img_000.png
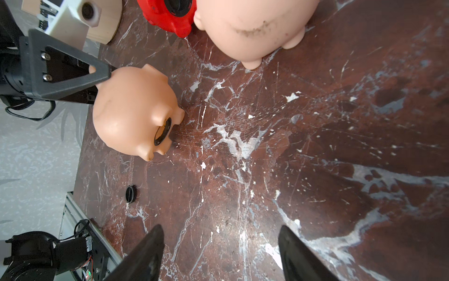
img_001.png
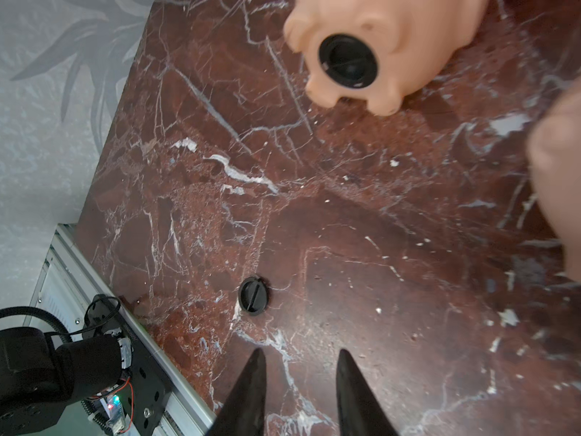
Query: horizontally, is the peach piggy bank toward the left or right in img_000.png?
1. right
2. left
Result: 2.
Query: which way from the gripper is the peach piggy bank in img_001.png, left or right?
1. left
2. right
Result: 2.
